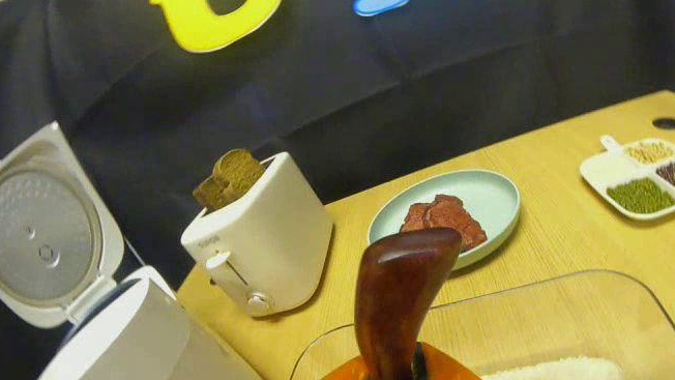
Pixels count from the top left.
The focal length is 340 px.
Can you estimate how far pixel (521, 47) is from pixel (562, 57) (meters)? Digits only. 0.095
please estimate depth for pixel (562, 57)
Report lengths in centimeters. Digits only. 50.7
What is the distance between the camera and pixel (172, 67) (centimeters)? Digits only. 66.0
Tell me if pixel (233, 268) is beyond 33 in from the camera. no
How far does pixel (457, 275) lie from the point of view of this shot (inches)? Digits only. 12.8
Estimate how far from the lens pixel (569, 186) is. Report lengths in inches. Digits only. 13.8
